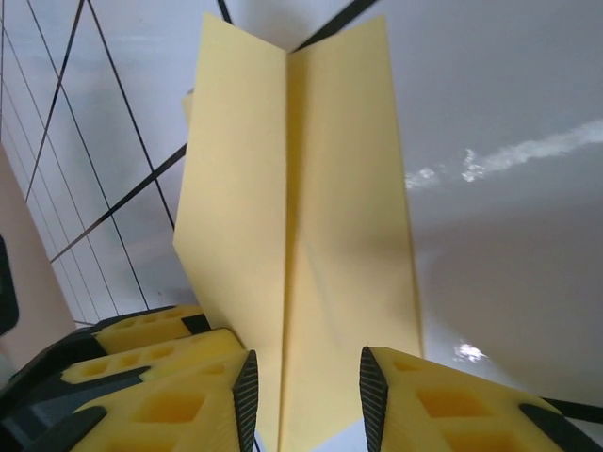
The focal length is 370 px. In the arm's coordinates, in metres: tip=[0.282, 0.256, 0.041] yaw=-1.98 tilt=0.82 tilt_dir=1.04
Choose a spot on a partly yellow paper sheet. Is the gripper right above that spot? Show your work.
Partly yellow paper sheet: pixel (350, 284)
Going straight down, the gripper lands at: (379, 318)
Offset right in the picture ≈ -0.011 m
Offset up in the picture ≈ 0.007 m
Picture right, in the arm's axes = (cos(yaw), sin(yaw)) = (cos(-1.98), sin(-1.98)) = (-0.398, -0.917)
Picture up, in the arm's axes = (-sin(yaw), cos(yaw)) = (0.917, -0.398)
Move = offset right · picture right + offset up · picture up = -0.011 · (-0.398, -0.917) + 0.007 · (0.917, -0.398) = (0.011, 0.007) m
Goal = tip + move = (0.282, 0.256) + (0.011, 0.007) = (0.293, 0.263) m
Length of the move = √(0.011² + 0.007²) = 0.013 m
Lined up (within 0.02 m)? 0.013 < 0.02, so yes
